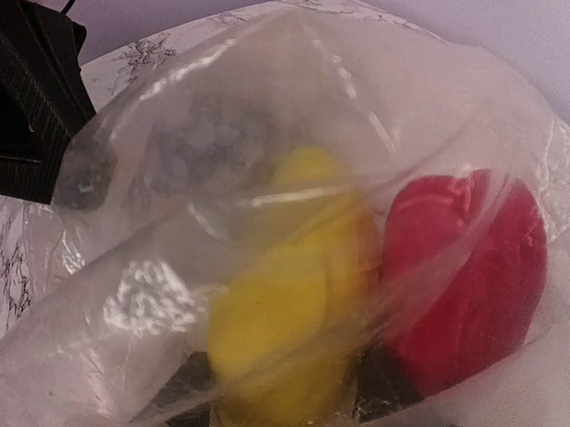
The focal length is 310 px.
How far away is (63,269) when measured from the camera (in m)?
0.157

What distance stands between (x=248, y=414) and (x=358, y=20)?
0.439m

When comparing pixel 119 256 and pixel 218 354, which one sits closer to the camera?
pixel 218 354

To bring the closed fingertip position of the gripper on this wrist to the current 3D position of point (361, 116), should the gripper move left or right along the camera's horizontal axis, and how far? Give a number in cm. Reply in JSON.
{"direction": "right", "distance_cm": 6.4}

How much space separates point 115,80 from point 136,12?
0.190m

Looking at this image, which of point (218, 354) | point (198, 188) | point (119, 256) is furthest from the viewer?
point (198, 188)

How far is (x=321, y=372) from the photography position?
3.26 inches

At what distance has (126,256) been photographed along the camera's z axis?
0.160m

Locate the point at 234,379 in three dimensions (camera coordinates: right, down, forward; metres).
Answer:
(-0.012, 0.048, 0.079)

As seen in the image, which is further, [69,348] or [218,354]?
[69,348]

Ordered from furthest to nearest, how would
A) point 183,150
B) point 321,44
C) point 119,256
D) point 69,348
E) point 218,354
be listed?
point 321,44 → point 183,150 → point 119,256 → point 69,348 → point 218,354

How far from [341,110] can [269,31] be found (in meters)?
0.189

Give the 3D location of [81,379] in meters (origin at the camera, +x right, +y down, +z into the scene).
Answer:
(-0.101, 0.086, 0.119)

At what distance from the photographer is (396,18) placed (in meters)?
0.365

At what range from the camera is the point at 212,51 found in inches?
12.22

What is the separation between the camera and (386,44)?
30.3 centimetres

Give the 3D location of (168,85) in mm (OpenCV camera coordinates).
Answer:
(-106, -122, 269)

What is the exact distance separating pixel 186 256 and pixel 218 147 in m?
0.087

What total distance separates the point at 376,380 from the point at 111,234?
0.165 m

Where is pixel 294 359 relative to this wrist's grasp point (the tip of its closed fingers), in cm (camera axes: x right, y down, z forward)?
(0.4, -0.9, -1.1)

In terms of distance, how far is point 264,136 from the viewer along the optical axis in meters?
0.214

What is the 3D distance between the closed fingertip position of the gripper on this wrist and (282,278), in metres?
0.031

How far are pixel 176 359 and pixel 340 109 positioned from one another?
20.6 centimetres

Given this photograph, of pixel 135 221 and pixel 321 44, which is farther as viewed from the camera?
pixel 321 44

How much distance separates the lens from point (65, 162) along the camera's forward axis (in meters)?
0.059

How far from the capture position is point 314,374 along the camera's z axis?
0.269 ft

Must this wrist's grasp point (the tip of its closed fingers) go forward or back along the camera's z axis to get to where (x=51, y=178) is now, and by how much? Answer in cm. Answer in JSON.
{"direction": "back", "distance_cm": 3.4}
